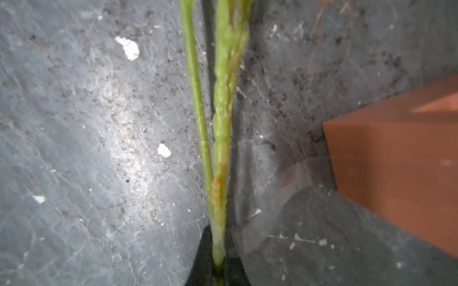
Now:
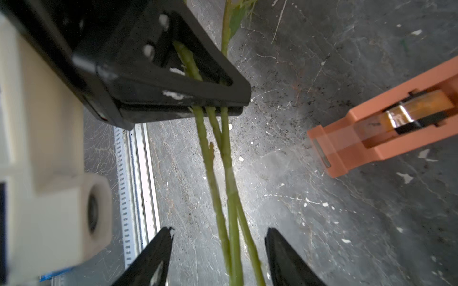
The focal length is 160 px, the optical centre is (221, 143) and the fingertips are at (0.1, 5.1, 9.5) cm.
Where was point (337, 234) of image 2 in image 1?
[328, 283]
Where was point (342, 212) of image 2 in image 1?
[343, 251]
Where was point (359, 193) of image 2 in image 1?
[370, 221]
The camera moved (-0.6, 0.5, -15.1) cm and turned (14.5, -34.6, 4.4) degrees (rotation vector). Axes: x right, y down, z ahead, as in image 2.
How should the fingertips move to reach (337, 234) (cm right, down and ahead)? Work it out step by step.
Same point in image 1: (328, 283)
Lens distortion: small
With the camera's turn undone = (328, 283) rotated by (-14.5, 34.6, -4.4) degrees = (1120, 916)
Shift in x = 1120 - 337 = 783 px
Pixels from centre = 1120 - 221 = 899 px
Depth = (focal length * move right - pixels from centre * move ahead) / shift = (160 * (-0.6) - 899 * (-15.1)) / 783 = (-96 - (-13574.9)) / 783 = 13478.9 / 783 = 17.2 cm
Right of the camera ~ 12.5 cm
Down from the camera ~ 9.1 cm
Offset = (right, down, depth) - fingertips = (12.5, 9.1, 17.2) - (0.1, 5.1, 9.5) = (12.4, 4.0, 7.7) cm
Between the fingers? no
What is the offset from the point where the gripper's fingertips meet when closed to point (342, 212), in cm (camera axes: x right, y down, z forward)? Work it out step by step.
Same point in image 1: (343, 251)
Lens distortion: small
With the camera's turn undone = (343, 251) rotated by (-14.5, 34.6, -4.4) degrees = (1183, 750)
Shift in x = 1183 - 342 = 841 px
Pixels from centre = 1183 - 221 = 962 px
Depth = (focal length * move right - pixels from centre * move ahead) / shift = (160 * (-0.6) - 962 * (-15.1)) / 841 = (-96 - (-14526.2)) / 841 = 14430.2 / 841 = 17.2 cm
Right of the camera ~ 13.1 cm
Down from the camera ~ 6.9 cm
Offset = (right, down, depth) - fingertips = (13.1, 6.9, 17.2) - (0.1, 5.1, 9.5) = (13.0, 1.8, 7.7) cm
Between the fingers? no
